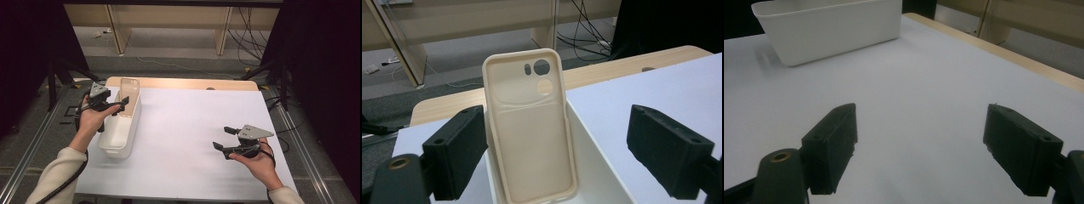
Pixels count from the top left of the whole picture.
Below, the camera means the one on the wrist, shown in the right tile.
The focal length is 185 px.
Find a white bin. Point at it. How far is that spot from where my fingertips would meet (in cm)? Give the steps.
Where the fingertips would meet: pixel (918, 112), depth ≈ 11.2 cm
White bin: pixel (830, 25), depth ≈ 33.7 cm
Ahead = object depth - fingertip depth = 33.7 - 11.2 = 22.5 cm
Right of the fingertips ≈ -14.3 cm
Down from the fingertips ≈ -14.6 cm
Straight-line distance = √(ahead² + right² + down²) = √(22.5² + (-14.3)² + (-14.6)²) = 30.4 cm
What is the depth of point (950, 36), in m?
0.467
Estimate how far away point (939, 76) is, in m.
0.331
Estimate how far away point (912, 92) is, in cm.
29.6
